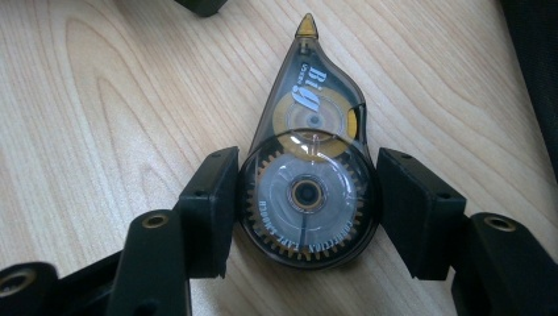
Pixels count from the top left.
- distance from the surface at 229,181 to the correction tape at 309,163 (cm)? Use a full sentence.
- Measured in 3D, the distance from the surface at 229,181 to the correction tape at 309,163 is 2.4 cm.
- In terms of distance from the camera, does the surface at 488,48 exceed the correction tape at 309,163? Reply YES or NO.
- YES
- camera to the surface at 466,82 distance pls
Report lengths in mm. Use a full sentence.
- The estimated depth of the surface at 466,82 from the camera is 124 mm.
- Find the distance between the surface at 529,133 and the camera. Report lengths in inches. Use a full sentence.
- The distance from the camera to the surface at 529,133 is 4.6 in.
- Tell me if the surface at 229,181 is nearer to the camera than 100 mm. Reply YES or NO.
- YES
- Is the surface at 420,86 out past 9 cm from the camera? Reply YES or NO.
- YES
